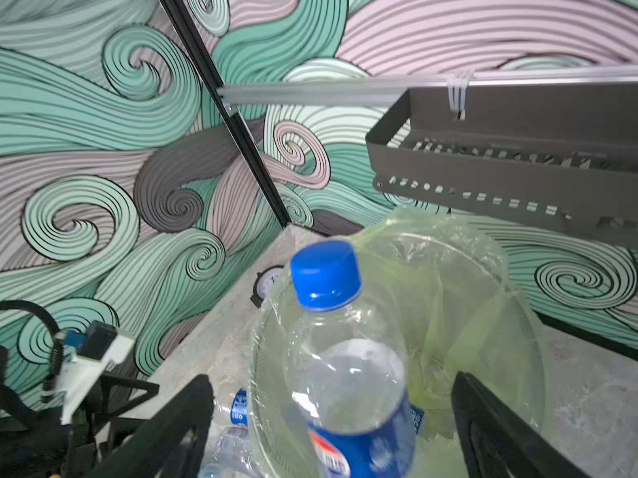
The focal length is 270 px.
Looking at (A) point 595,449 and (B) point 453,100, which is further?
(A) point 595,449

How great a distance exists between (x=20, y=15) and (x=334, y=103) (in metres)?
0.480

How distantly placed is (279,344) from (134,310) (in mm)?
516

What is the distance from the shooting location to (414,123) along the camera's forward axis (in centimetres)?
36.5

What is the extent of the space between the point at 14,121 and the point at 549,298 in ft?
3.023

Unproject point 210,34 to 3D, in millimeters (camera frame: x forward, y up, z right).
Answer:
(552, 386, -216)

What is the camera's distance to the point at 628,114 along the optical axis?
226mm

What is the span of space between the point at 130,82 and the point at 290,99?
1.031 feet

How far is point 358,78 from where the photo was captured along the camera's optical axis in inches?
16.38

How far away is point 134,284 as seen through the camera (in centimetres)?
64.4

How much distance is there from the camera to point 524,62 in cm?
27.9

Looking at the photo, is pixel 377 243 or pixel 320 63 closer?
pixel 377 243

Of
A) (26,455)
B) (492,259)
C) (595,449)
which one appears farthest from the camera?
(595,449)

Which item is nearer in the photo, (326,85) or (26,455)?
(26,455)

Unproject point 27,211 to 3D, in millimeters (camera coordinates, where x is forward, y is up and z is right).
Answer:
(485, 45, -493)

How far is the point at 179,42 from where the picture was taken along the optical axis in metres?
0.574

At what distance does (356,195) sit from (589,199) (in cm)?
45.4

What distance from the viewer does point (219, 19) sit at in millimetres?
511

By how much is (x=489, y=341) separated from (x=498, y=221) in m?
0.241

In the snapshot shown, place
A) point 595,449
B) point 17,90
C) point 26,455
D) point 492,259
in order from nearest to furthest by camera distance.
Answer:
point 492,259
point 26,455
point 595,449
point 17,90

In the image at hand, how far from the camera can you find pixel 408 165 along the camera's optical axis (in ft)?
0.872

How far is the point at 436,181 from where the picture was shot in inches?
10.19

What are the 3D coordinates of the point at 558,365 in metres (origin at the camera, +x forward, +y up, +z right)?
(0.423, -0.189, 0.383)
